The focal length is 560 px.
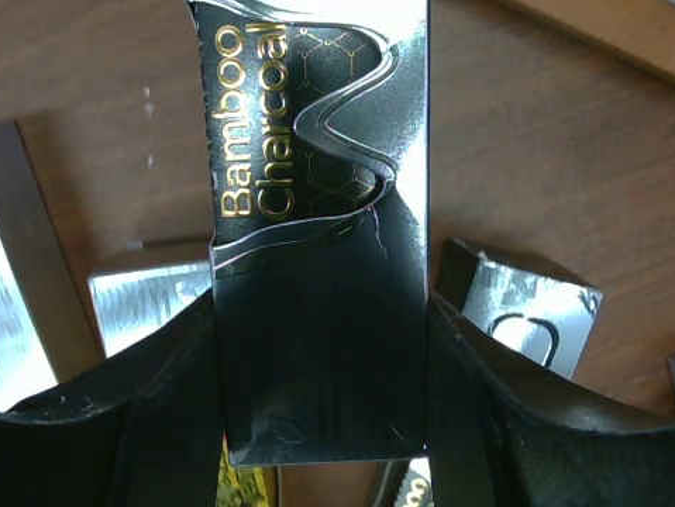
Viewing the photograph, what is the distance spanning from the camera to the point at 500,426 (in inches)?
3.13

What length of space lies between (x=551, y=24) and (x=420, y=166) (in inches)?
4.70

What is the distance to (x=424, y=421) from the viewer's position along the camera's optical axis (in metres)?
0.13

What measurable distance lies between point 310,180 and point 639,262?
18.2cm

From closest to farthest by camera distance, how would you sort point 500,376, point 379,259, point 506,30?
point 500,376 → point 379,259 → point 506,30

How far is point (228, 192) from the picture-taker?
11.3cm

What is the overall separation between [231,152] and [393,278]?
0.04 metres

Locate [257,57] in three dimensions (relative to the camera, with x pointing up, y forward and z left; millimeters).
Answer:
(38, 107, 16)

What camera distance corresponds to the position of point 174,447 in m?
0.10

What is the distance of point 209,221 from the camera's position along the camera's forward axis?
0.727 feet

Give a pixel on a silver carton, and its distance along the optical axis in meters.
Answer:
(305, 100), 0.109 meters

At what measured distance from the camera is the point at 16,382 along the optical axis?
7.62 inches

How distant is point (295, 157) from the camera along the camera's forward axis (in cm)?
11.1

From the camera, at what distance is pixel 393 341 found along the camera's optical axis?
0.398 feet

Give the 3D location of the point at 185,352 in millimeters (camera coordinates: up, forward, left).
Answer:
(-18, 102, 28)

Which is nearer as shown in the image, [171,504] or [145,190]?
[171,504]

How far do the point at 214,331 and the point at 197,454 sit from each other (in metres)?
0.03

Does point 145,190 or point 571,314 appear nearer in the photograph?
point 571,314
